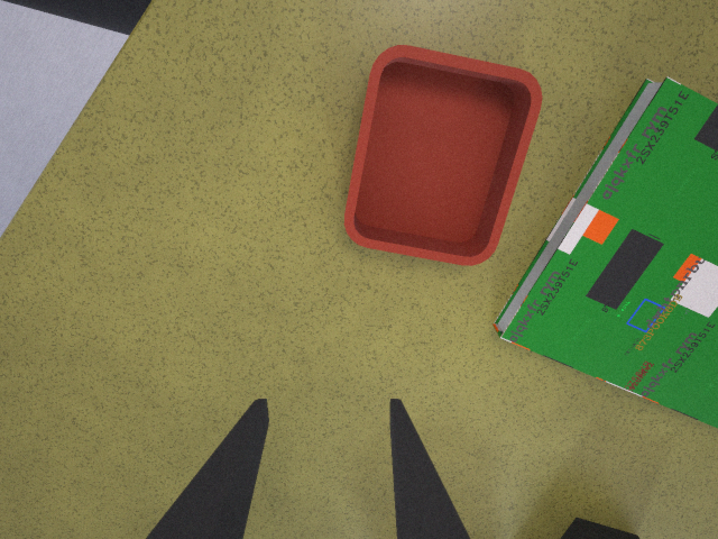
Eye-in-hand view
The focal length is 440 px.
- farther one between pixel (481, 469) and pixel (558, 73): Pixel (481, 469).
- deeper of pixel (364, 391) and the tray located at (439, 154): Pixel (364, 391).
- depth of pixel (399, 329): 273 mm.
